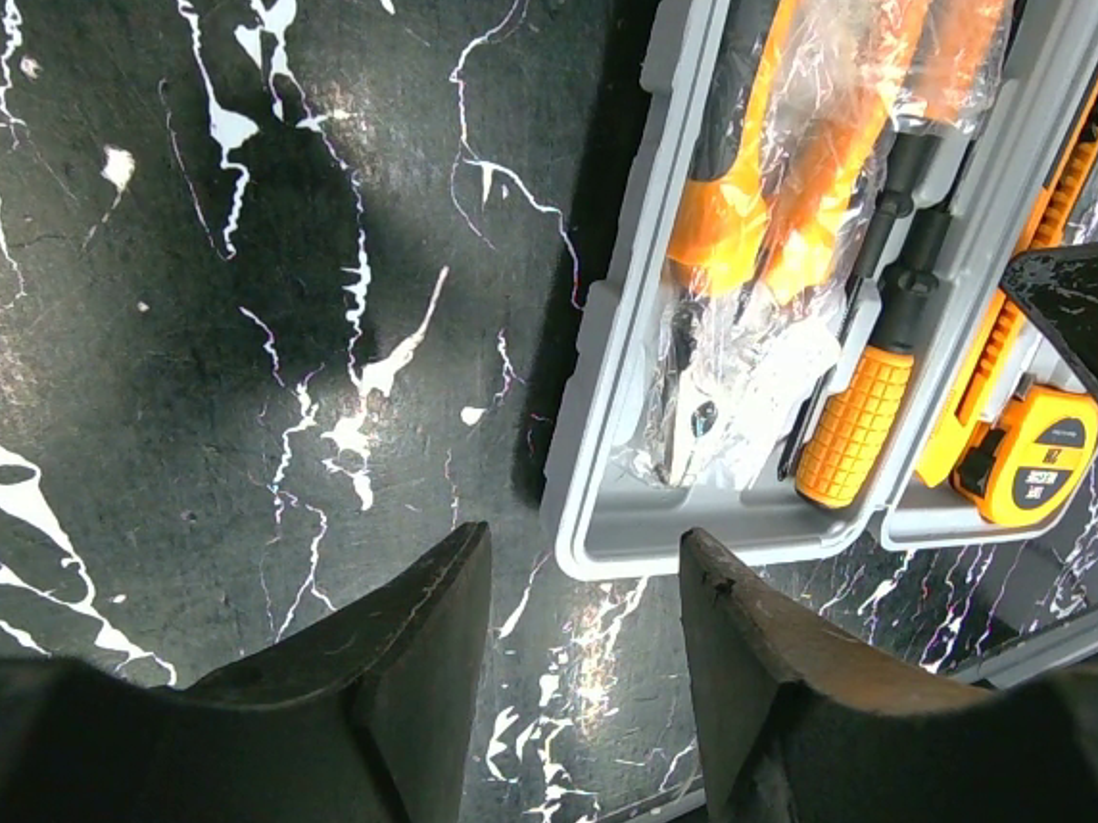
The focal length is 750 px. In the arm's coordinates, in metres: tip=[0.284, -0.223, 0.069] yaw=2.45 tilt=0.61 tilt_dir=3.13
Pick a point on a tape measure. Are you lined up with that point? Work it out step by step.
Tape measure: pixel (1022, 467)
Where the gripper would land, going straight down: (477, 425)
Offset right in the picture ≈ 0.204 m
Offset up in the picture ≈ -0.052 m
Picture right, in the arm's axes = (cos(yaw), sin(yaw)) = (cos(2.45), sin(2.45)) = (-0.770, 0.638)
Picture up, in the arm's axes = (-sin(yaw), cos(yaw)) = (-0.638, -0.770)
Move = offset right · picture right + offset up · picture up = 0.204 · (-0.770, 0.638) + (-0.052) · (-0.638, -0.770) = (-0.124, 0.170) m
Goal = tip + move = (0.284, -0.223) + (-0.124, 0.170) = (0.160, -0.053) m
Length of the move = √((-0.124)² + 0.170²) = 0.210 m
Lined up (within 0.02 m)? 0.210 ≥ 0.02, so no
